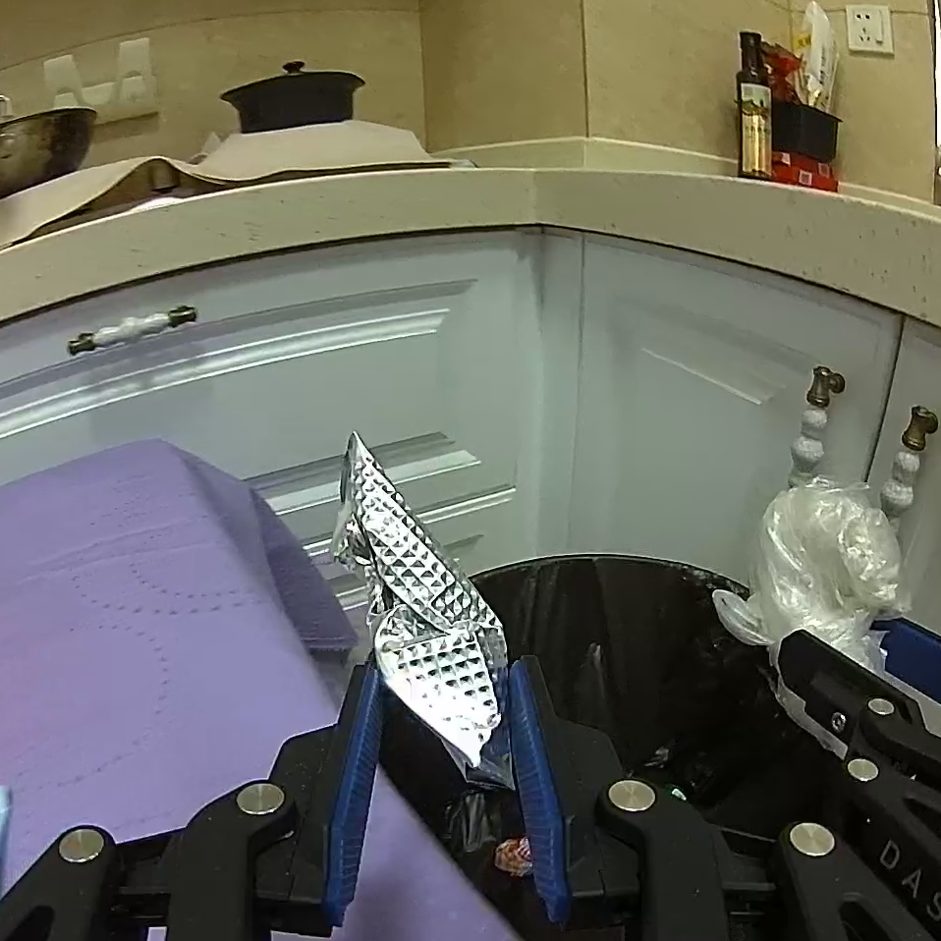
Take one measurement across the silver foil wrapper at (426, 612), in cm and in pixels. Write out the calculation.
Physical size ≈ 2.6 cm
Edges: (374, 652), (470, 580)
Apparent size = √((470 − 374)² + (652 − 580)²) = 120 px
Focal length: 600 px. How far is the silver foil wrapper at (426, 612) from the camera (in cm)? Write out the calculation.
Depth = focal length × physical size / apparent size = 600 × 2.6 / 120 = 13.0 cm
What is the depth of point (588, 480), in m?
0.655
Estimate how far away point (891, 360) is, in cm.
28.8
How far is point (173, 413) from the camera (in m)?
0.515
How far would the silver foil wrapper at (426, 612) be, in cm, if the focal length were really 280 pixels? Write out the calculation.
Depth = focal length × physical size / apparent size = 280 × 2.6 / 120 = 6.1 cm
